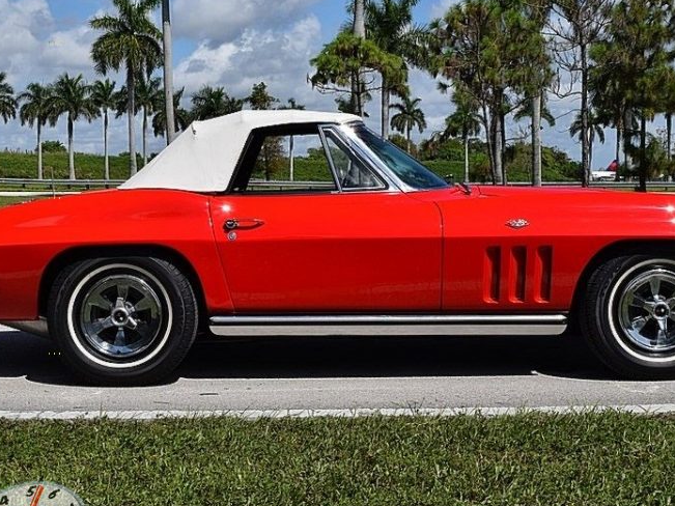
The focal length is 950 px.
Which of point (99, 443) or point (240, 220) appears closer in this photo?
point (99, 443)

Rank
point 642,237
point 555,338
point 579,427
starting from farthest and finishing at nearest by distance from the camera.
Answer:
point 555,338, point 642,237, point 579,427

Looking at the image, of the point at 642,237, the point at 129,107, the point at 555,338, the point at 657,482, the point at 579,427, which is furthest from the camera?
the point at 129,107

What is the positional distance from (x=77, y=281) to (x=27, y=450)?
1494 mm

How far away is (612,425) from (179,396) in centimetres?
223

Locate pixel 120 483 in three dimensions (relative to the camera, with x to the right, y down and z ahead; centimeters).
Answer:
(-79, 84, 351)

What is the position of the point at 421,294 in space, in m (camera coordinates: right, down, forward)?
(0.46, 0.23, 5.22)

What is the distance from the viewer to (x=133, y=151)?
60.0 meters

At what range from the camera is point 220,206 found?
5311 millimetres

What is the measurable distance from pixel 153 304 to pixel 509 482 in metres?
2.50

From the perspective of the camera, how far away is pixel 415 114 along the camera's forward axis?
74485 mm

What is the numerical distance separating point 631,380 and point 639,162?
34.8 m

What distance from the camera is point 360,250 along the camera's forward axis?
5173mm

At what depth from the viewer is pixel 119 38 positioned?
54949mm

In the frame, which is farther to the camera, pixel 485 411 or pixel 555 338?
pixel 555 338

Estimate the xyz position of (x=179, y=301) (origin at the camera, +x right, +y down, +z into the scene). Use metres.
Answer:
(-0.87, 0.26, 5.22)

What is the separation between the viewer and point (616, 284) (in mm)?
5266

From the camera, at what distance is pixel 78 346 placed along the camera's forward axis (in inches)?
209

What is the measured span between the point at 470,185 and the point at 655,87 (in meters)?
29.9

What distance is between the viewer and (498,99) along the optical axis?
3727cm

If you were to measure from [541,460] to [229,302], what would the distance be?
2.14 m

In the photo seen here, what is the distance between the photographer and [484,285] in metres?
5.22

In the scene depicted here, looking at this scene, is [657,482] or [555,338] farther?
[555,338]
